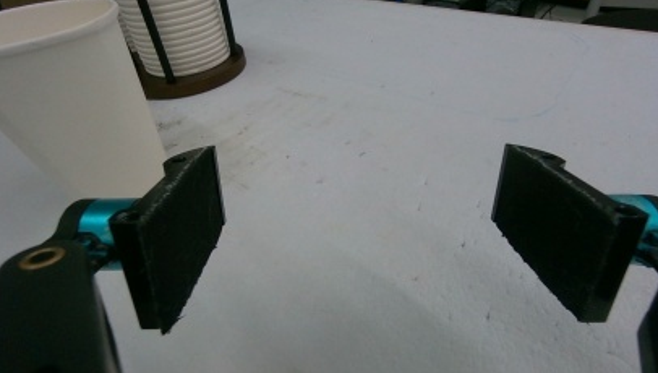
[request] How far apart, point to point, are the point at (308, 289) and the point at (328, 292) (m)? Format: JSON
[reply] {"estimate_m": 0.008}
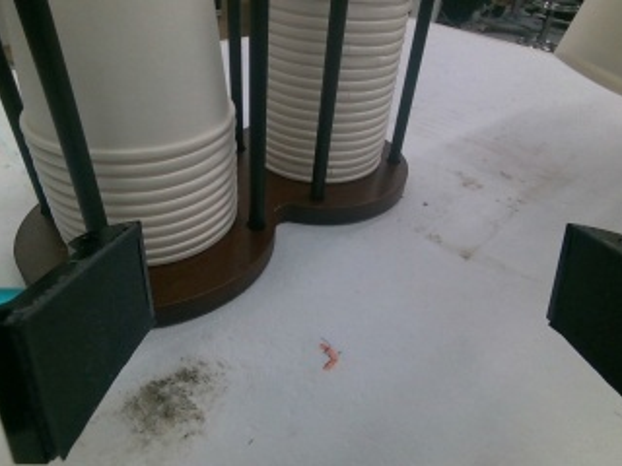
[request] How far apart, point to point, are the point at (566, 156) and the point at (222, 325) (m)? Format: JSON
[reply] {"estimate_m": 0.281}
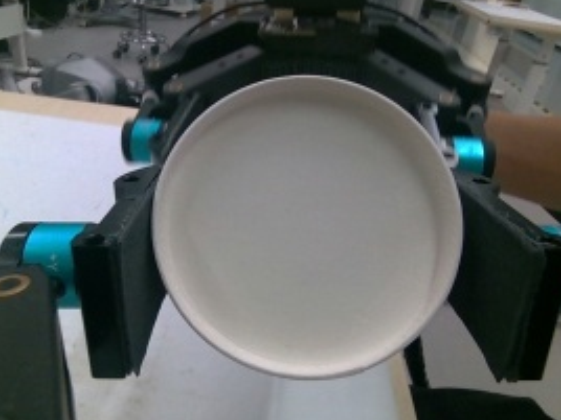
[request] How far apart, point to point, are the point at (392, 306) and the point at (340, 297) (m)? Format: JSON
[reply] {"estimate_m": 0.010}
